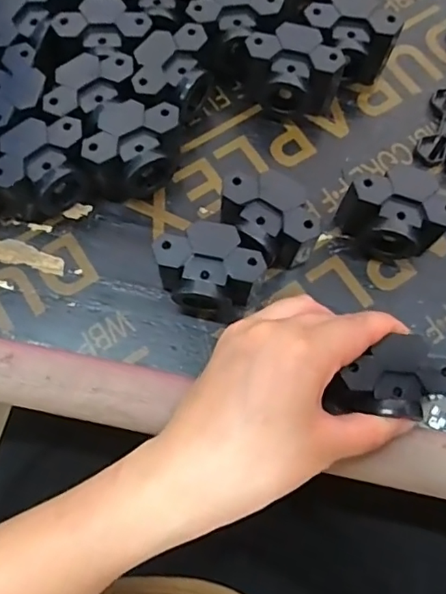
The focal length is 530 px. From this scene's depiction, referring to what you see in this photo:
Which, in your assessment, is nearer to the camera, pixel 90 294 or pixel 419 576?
pixel 90 294

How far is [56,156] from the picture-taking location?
29.2cm

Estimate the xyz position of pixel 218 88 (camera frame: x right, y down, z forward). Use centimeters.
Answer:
(-0.3, -13.6, 35.1)

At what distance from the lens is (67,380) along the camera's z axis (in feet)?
0.920

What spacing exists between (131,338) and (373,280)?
0.475 ft

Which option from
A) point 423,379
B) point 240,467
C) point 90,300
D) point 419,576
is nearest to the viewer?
point 240,467

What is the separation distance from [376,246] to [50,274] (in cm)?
18.8

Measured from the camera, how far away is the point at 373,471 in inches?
10.56

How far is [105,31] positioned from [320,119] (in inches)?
5.62

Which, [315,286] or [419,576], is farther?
[419,576]

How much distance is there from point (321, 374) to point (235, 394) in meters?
0.038

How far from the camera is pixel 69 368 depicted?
28.3 centimetres

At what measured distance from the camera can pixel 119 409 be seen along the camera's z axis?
278mm

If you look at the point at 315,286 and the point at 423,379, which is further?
the point at 315,286

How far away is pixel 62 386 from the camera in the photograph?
279mm

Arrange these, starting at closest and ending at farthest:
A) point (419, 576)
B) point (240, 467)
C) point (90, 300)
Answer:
point (240, 467) → point (90, 300) → point (419, 576)

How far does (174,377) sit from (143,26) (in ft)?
0.679

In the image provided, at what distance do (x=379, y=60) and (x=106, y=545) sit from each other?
1.029 ft

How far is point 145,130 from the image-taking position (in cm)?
29.6

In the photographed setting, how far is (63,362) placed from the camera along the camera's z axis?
0.932ft

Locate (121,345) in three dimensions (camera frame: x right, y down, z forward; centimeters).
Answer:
(-5.7, 2.7, 29.8)

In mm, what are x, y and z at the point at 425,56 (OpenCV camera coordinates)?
(137, -163, 367)

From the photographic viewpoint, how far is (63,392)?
0.279m
